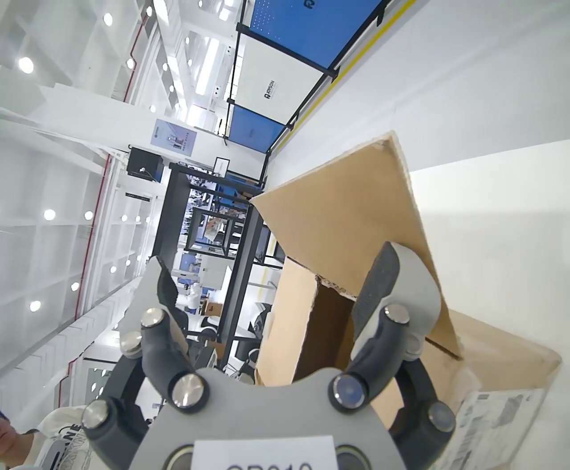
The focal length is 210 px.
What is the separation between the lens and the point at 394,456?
0.163 ft

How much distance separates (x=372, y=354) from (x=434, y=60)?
5.864ft

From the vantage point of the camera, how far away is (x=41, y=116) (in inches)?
106.96

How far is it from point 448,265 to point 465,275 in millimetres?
24

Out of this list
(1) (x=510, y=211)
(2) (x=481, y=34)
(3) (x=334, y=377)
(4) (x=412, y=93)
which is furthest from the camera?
(4) (x=412, y=93)

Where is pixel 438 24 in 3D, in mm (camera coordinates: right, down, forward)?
(1017, -1281, 1187)

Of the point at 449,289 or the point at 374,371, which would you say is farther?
the point at 449,289

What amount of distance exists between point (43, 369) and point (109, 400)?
5.26m

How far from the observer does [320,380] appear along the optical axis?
0.197 ft

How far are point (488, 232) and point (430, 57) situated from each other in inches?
63.55

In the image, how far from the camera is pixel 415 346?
7.4cm

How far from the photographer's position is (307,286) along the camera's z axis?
12.42 inches

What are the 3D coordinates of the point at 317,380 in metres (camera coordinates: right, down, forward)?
(0.012, 0.043, 0.060)

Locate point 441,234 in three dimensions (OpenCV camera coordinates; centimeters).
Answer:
(22.5, 0.7, 28.4)

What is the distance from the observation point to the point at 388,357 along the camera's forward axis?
0.203 ft

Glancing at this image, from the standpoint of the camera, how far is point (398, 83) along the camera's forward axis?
144.5 centimetres

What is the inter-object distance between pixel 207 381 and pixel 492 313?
28.7 centimetres

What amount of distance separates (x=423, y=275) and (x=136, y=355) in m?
0.11

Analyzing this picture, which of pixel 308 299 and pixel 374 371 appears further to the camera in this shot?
pixel 308 299

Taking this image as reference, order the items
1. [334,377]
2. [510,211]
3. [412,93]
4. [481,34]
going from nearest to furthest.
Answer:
[334,377], [510,211], [481,34], [412,93]

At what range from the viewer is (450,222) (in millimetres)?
275

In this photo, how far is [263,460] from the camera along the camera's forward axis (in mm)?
48

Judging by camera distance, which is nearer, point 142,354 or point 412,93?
point 142,354
